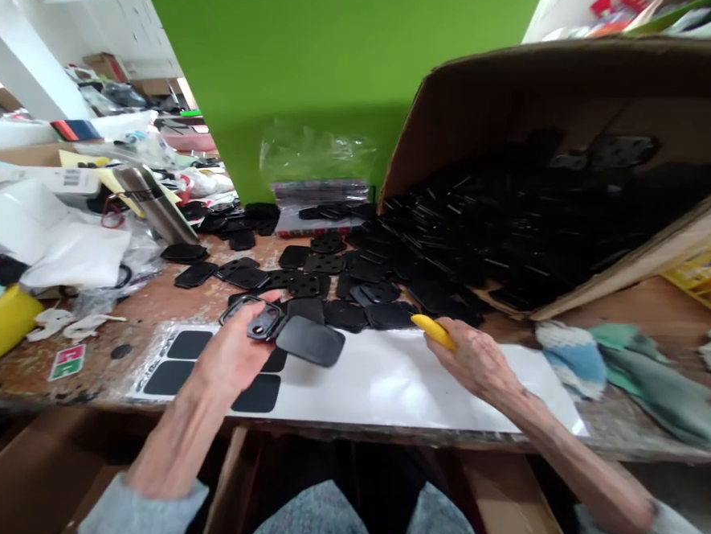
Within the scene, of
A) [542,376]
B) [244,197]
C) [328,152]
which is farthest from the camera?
[244,197]

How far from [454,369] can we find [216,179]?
3.165ft

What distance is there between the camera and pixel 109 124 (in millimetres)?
1196

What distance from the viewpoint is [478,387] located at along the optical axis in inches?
10.23

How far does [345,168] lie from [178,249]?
465 millimetres

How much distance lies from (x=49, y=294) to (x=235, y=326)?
1.567 ft

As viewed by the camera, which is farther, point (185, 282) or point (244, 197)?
point (244, 197)

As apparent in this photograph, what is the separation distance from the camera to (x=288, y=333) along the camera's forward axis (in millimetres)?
286

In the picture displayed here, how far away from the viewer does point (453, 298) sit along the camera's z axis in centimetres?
45.8

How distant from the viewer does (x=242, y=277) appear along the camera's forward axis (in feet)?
1.571

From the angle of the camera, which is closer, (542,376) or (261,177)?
(542,376)

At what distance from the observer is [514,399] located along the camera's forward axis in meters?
0.245

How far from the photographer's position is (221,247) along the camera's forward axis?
57.5cm

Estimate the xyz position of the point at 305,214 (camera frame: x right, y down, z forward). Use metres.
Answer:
(-0.128, -0.176, 0.628)

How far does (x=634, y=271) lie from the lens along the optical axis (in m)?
0.302

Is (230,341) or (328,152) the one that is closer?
(230,341)

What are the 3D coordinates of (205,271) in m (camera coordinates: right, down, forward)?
(-0.314, 0.013, 0.497)

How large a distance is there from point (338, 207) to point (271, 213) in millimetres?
185

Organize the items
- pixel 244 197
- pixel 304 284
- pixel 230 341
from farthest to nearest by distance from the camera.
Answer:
pixel 244 197 → pixel 304 284 → pixel 230 341

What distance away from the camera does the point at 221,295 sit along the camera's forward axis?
0.452 m

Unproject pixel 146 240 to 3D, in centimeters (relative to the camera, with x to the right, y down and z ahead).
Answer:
(-48.6, -8.1, 53.7)

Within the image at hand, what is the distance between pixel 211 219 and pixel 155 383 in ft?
1.724

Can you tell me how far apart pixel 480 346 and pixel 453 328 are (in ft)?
0.121
